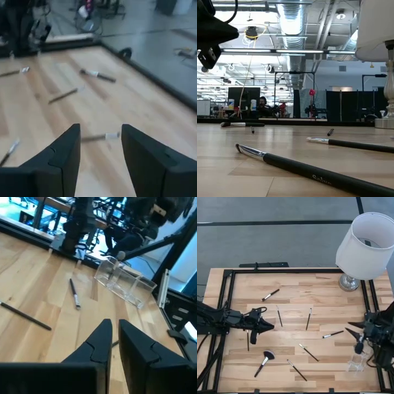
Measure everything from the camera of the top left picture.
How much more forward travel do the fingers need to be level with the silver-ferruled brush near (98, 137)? Approximately 0.266 m.
